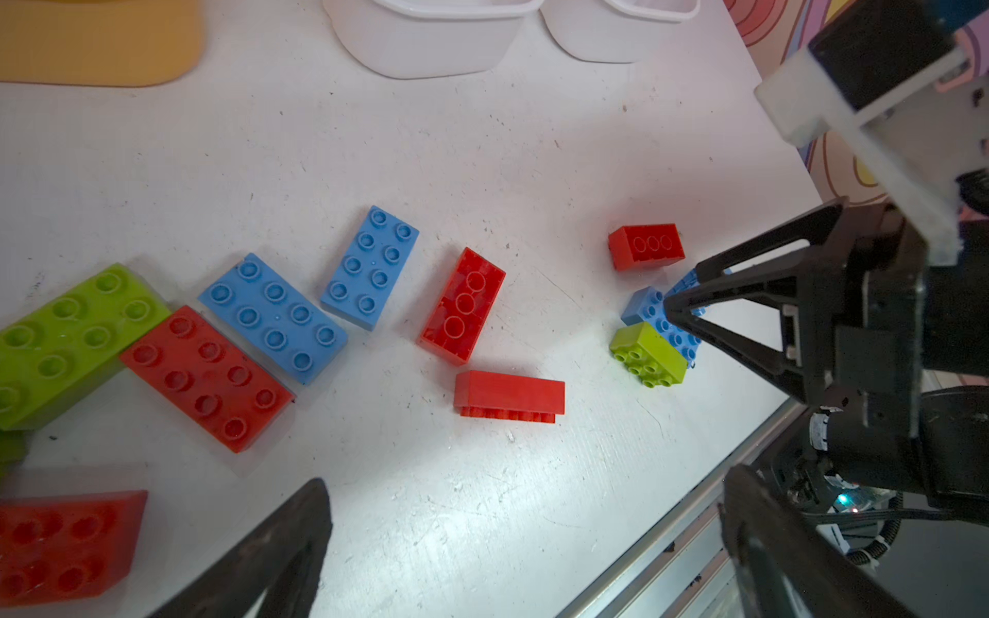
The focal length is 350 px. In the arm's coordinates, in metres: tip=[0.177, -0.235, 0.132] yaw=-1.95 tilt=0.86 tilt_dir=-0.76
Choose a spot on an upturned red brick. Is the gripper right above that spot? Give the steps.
Upturned red brick: pixel (462, 305)
Going straight down, the gripper lands at: (408, 461)
Gap right in the image ≈ 0.024 m
Gap up in the image ≈ 0.086 m
Image right, in the arm's axes = (cos(yaw), sin(yaw)) = (cos(-1.95), sin(-1.95)) = (-0.370, -0.929)
Image up, in the arm's axes = (-sin(yaw), cos(yaw)) = (0.929, -0.370)
Move = gap right · image right + gap up · image up = 0.024 · (-0.370, -0.929) + 0.086 · (0.929, -0.370) = (0.071, -0.054) m
New position = tip + move = (0.177, -0.235) + (0.071, -0.054) = (0.248, -0.289) m
Length of the move = √(0.071² + (-0.054)²) = 0.089 m
Lined up (within 0.02 m)? 0.089 ≥ 0.02, so no
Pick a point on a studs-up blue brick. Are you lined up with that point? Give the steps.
Studs-up blue brick: pixel (372, 264)
Going straight down, the gripper lands at: (408, 461)
Gap right in the image ≈ -0.032 m
Gap up in the image ≈ 0.102 m
Image right, in the arm's axes = (cos(yaw), sin(yaw)) = (cos(-1.95), sin(-1.95)) = (-0.370, -0.929)
Image up, in the arm's axes = (-sin(yaw), cos(yaw)) = (0.929, -0.370)
Move = gap right · image right + gap up · image up = -0.032 · (-0.370, -0.929) + 0.102 · (0.929, -0.370) = (0.107, -0.008) m
New position = tip + move = (0.177, -0.235) + (0.107, -0.008) = (0.284, -0.243) m
Length of the move = √(0.107² + (-0.008)²) = 0.107 m
Lined up (within 0.02 m)? 0.107 ≥ 0.02, so no
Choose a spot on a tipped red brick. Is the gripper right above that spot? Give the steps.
Tipped red brick: pixel (509, 393)
Going straight down, the gripper lands at: (408, 461)
Gap right in the image ≈ 0.050 m
Gap up in the image ≈ 0.035 m
Image right, in the arm's axes = (cos(yaw), sin(yaw)) = (cos(-1.95), sin(-1.95)) = (-0.370, -0.929)
Image up, in the arm's axes = (-sin(yaw), cos(yaw)) = (0.929, -0.370)
Move = gap right · image right + gap up · image up = 0.050 · (-0.370, -0.929) + 0.035 · (0.929, -0.370) = (0.014, -0.059) m
New position = tip + move = (0.177, -0.235) + (0.014, -0.059) = (0.191, -0.294) m
Length of the move = √(0.014² + (-0.059)²) = 0.061 m
Lined up (within 0.02 m)? 0.061 ≥ 0.02, so no
